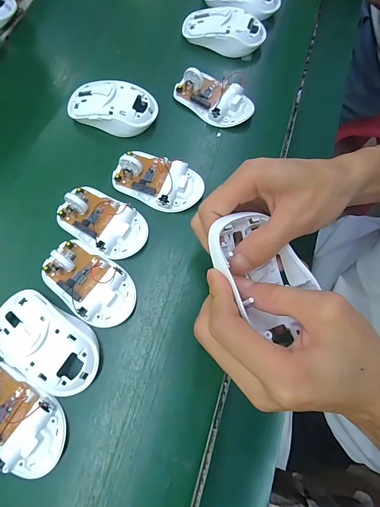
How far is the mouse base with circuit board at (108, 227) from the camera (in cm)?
31.1
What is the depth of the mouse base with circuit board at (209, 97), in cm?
36.7
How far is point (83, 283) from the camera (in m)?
0.280
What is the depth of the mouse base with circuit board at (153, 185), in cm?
32.8
